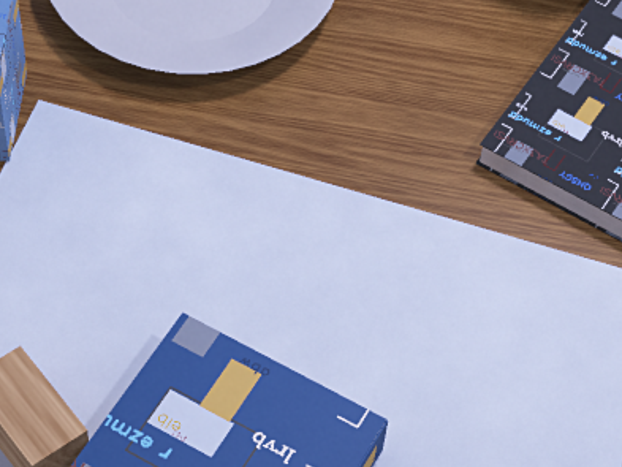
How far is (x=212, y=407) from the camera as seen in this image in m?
0.91

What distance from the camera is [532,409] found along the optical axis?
954mm

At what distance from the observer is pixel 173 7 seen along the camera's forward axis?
1.10 meters

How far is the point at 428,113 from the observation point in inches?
42.04

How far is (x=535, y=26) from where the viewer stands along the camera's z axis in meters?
1.11

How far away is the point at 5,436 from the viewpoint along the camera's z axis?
89.3cm

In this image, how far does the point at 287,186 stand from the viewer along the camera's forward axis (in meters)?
1.03
